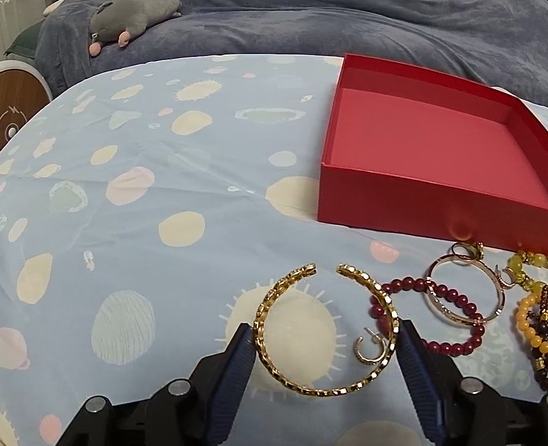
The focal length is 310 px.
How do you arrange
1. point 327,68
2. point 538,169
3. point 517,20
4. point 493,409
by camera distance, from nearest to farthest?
1. point 493,409
2. point 538,169
3. point 327,68
4. point 517,20

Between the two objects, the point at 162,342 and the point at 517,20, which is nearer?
the point at 162,342

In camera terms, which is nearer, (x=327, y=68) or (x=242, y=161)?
(x=242, y=161)

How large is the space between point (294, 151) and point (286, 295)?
14.2 centimetres

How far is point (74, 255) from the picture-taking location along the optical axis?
19.9 centimetres

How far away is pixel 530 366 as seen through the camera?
121 millimetres

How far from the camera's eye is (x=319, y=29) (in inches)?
31.26

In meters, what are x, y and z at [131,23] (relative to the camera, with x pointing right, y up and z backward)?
(-0.535, 0.706, -0.828)

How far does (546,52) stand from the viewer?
74.6 centimetres

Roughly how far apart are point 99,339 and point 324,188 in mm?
167

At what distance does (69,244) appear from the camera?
0.207 meters

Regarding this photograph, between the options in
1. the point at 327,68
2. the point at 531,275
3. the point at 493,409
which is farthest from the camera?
the point at 327,68

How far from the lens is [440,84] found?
0.315m

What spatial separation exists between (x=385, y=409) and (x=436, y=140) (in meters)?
0.264

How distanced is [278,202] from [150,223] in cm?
9.7

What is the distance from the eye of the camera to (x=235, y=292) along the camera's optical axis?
17.4 centimetres

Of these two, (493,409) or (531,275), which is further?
(531,275)

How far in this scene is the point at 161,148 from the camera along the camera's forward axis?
11.09 inches

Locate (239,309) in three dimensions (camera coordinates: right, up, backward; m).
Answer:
(-0.021, -0.048, -0.167)

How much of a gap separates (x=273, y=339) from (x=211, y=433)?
0.092m

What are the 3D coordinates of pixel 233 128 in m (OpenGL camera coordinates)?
(-0.043, 0.095, -0.298)

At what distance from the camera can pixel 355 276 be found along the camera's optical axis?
0.446 feet

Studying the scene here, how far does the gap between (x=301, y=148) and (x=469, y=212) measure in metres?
0.154
